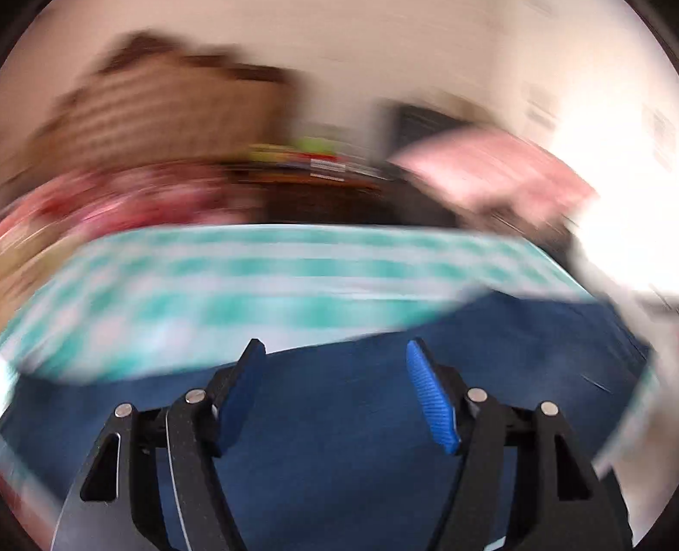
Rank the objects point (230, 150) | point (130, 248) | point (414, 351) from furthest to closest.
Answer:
point (230, 150) > point (130, 248) > point (414, 351)

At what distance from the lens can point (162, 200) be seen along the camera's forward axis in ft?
2.370

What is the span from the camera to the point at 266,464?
0.506 feet

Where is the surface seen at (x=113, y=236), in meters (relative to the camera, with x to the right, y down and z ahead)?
(-0.534, -0.094, 0.453)

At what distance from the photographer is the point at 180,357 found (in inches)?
9.32

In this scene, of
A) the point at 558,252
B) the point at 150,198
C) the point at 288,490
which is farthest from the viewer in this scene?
the point at 558,252

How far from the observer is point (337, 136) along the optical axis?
137.0 cm

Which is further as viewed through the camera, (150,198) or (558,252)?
(558,252)

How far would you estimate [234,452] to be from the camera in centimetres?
15.6

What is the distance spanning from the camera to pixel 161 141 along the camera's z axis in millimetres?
1136

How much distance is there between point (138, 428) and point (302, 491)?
140 millimetres

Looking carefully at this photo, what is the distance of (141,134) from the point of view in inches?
42.53

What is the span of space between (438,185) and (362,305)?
712 millimetres

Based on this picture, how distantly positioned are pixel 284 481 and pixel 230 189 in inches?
46.64

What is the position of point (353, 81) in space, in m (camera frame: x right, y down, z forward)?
(0.078, -1.088, 1.194)

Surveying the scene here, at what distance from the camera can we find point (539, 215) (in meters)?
0.774

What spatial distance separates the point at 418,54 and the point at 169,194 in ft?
4.934

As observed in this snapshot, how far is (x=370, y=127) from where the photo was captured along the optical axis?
4.444 ft

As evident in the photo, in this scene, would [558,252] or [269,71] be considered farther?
[269,71]

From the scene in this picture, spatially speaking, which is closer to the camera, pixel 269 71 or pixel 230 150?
pixel 269 71

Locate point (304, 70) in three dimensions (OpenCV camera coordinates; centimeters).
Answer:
(-18.8, -112.9, 112.7)

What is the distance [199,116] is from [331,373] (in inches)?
59.37

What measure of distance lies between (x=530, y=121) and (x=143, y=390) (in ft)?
7.513
